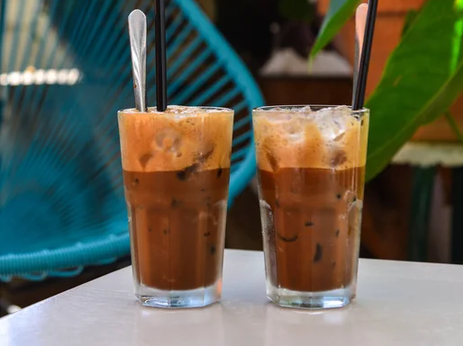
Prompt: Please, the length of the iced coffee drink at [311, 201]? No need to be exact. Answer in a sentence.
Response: The maximum extent of the iced coffee drink at [311, 201] is roughly 14 cm.

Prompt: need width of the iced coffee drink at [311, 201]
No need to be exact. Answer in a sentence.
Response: A grasp on the iced coffee drink at [311, 201] requires a jaw opening of about 7 cm.

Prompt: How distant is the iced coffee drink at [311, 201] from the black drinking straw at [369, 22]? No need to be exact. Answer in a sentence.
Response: Measured in 3D, the distance from the black drinking straw at [369, 22] to the iced coffee drink at [311, 201] is 14 cm.

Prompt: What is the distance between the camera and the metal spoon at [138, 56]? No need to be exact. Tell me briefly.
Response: The depth of the metal spoon at [138, 56] is 84 cm.

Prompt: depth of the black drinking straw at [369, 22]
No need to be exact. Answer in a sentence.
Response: The range from the camera to the black drinking straw at [369, 22] is 83 cm.

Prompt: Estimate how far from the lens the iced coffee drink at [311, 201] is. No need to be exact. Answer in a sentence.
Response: The iced coffee drink at [311, 201] is at a depth of 83 cm.

